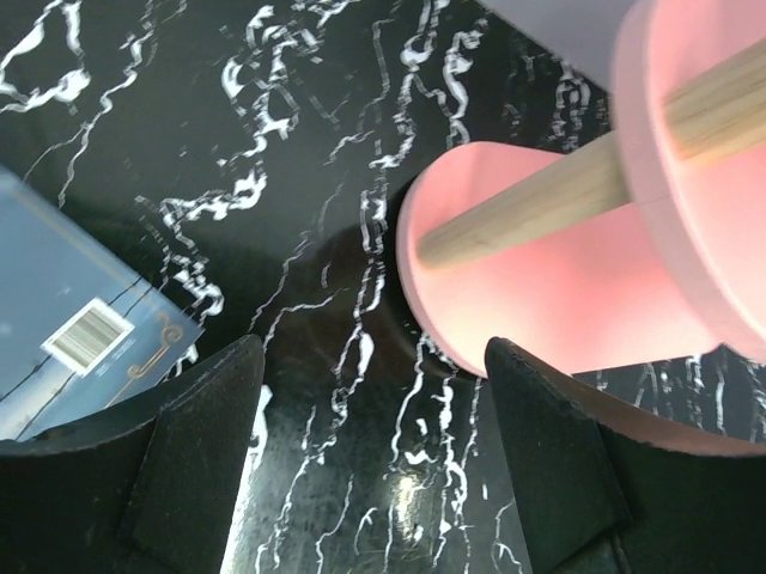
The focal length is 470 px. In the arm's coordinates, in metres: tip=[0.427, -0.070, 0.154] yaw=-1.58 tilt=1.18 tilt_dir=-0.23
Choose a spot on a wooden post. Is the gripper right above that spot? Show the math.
Wooden post: pixel (716, 114)
Where the gripper would land: (266, 378)
Gap right in the picture ~ 0.083 m
Gap up in the picture ~ 0.074 m
Picture right, in the arm's axes = (cos(yaw), sin(yaw)) = (cos(-1.58), sin(-1.58)) = (-0.009, -1.000)
Picture up, in the arm's axes = (-sin(yaw), cos(yaw)) = (1.000, -0.009)
Move = gap right * picture right + gap up * picture up = 0.083 * (-0.009, -1.000) + 0.074 * (1.000, -0.009) = (0.073, -0.084) m
New position = tip + move = (0.427, -0.070) + (0.073, -0.084) = (0.500, -0.154) m
Length of the move = sqrt(0.073**2 + (-0.084)**2) = 0.111 m
Lined up (within 0.02 m)? 0.111 >= 0.02, so no
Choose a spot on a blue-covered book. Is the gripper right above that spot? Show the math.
Blue-covered book: pixel (91, 335)
Where the gripper would land: (266, 378)
Gap right in the picture ~ -0.090 m
Gap up in the picture ~ 0.014 m
Picture right, in the arm's axes = (cos(yaw), sin(yaw)) = (cos(-1.58), sin(-1.58)) = (-0.009, -1.000)
Picture up, in the arm's axes = (-sin(yaw), cos(yaw)) = (1.000, -0.009)
Move = gap right * picture right + gap up * picture up = -0.090 * (-0.009, -1.000) + 0.014 * (1.000, -0.009) = (0.015, 0.090) m
New position = tip + move = (0.427, -0.070) + (0.015, 0.090) = (0.442, 0.020) m
Length of the move = sqrt(0.015**2 + 0.090**2) = 0.091 m
Lined up (within 0.02 m)? 0.091 >= 0.02, so no
